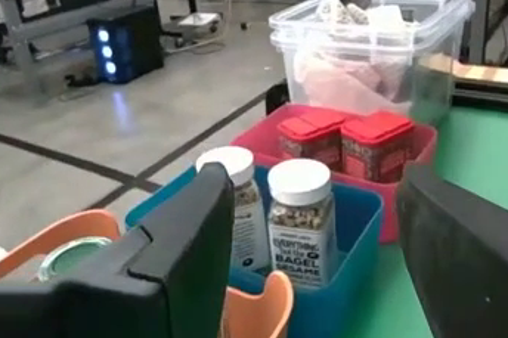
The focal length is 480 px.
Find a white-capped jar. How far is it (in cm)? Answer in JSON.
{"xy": [237, 158], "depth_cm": 38.4}
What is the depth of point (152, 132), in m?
2.892
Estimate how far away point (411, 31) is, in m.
0.495
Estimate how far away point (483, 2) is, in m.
2.101
